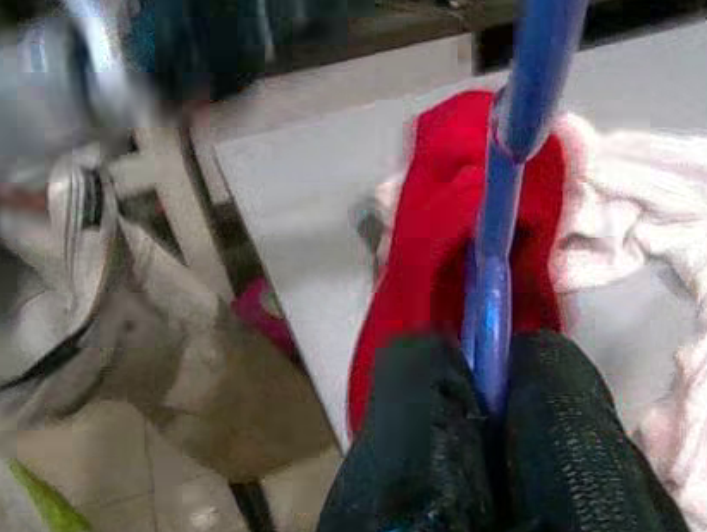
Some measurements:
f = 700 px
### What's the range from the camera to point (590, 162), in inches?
around 20.5 in

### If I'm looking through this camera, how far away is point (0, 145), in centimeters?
around 32.9 cm

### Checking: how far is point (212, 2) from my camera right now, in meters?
around 0.266 m

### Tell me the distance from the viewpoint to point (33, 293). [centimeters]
around 59.3 cm

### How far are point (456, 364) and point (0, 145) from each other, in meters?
around 0.309 m

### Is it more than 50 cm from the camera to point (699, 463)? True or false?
false

